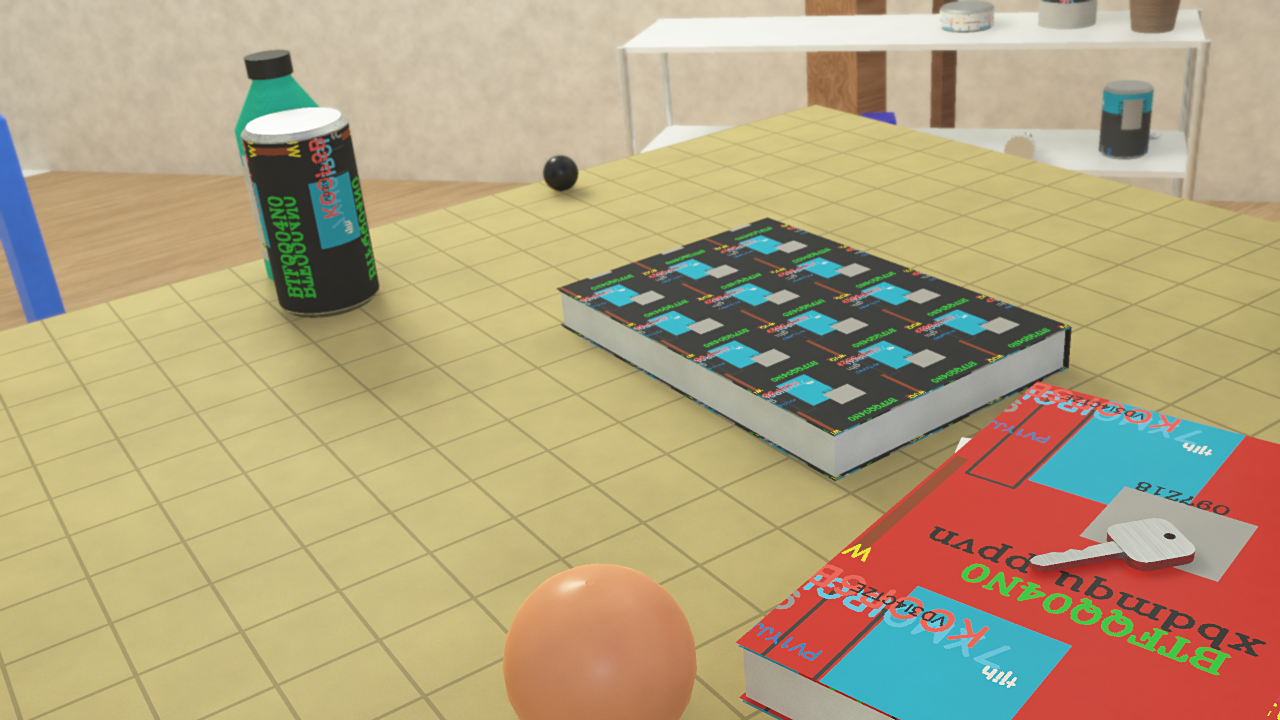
What's the range from the camera to pixel (60, 323) (inches)? Number only.
33.3
Can you see whether the key at (1129, 546) or the book at (814, 341) is farther from the camera?
book
Distance of pixel (694, 269) relative to the book at (814, 341) (inches)? Number only.
5.0
Pixel (694, 269) vs the ball at (599, 649): is the first one farther from the camera? Reply YES or NO.
YES.
From the camera, how far is pixel (1092, 602) (inches)? Number only.
16.7
Looking from the camera, how much further away is pixel (252, 22) than pixel (883, 548) (inches)? Number only.
146.7
Which of the two, pixel (261, 96) or pixel (955, 644), is further from the camera?
pixel (261, 96)
